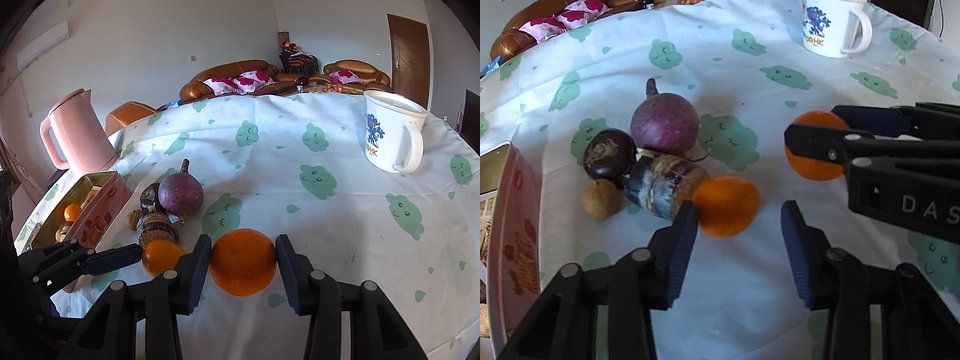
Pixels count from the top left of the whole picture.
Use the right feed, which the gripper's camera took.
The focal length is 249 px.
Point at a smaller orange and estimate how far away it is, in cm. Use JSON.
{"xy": [726, 206], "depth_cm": 12.4}
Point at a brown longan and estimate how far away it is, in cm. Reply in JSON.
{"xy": [602, 199], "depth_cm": 13.7}
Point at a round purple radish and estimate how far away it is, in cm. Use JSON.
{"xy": [665, 124], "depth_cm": 15.6}
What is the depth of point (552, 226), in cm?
13.7
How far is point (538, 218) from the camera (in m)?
0.140
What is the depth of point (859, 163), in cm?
7.6
